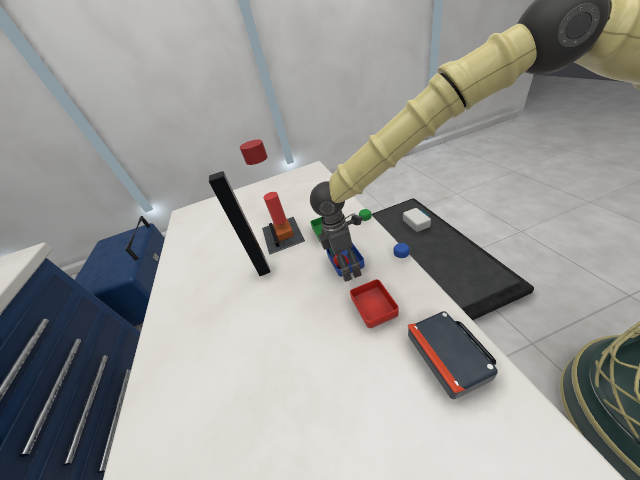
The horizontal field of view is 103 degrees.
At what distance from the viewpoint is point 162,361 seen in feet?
2.24

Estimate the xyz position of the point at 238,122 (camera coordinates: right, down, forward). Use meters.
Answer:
(-0.719, -1.036, 2.241)

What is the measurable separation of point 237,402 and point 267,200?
585mm

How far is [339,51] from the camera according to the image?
2.18 meters

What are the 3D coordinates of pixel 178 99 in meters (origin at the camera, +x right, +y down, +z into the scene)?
(-1.122, -1.114, 2.014)

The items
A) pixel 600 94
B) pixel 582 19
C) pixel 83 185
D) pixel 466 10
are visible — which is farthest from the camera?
pixel 600 94

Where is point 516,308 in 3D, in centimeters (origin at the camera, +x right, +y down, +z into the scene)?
(104.7, 36.5, 135.4)

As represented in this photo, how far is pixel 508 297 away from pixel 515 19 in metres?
2.88

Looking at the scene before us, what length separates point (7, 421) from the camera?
85.5 centimetres

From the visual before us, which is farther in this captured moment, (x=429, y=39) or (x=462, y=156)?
(x=462, y=156)

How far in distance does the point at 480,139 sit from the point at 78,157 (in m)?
3.85

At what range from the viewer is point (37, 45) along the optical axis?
1.63 meters

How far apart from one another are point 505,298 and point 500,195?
1099 millimetres

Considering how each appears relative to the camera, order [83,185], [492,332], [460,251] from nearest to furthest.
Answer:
[492,332], [460,251], [83,185]

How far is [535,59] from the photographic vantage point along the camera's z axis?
40.3cm

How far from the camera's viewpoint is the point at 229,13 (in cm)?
182.7

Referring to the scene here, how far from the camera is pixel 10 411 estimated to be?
87.2 centimetres

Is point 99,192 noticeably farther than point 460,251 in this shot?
Yes

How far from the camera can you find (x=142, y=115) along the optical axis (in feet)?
6.56

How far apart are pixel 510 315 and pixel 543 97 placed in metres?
3.66

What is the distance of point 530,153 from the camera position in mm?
2440

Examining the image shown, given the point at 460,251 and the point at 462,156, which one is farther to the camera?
the point at 462,156

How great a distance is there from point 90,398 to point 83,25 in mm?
2210
